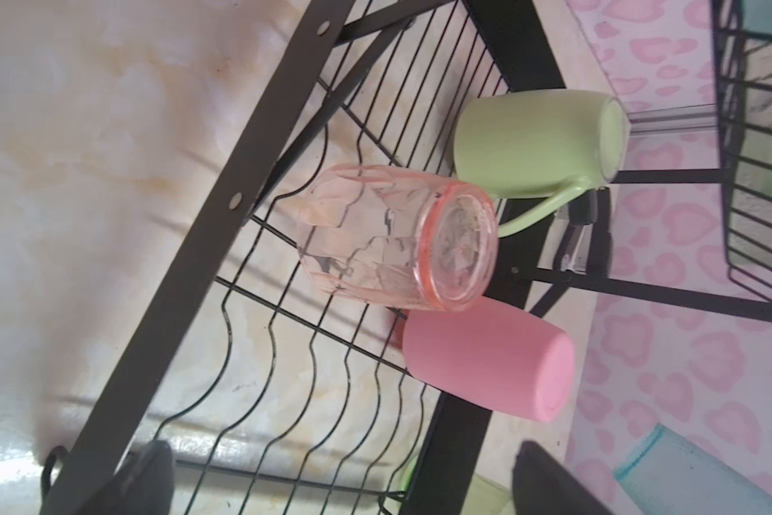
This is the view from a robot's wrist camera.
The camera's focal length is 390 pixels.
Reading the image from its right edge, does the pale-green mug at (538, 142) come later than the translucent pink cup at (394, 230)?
No
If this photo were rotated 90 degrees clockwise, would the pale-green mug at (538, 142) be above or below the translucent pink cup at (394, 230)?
Below
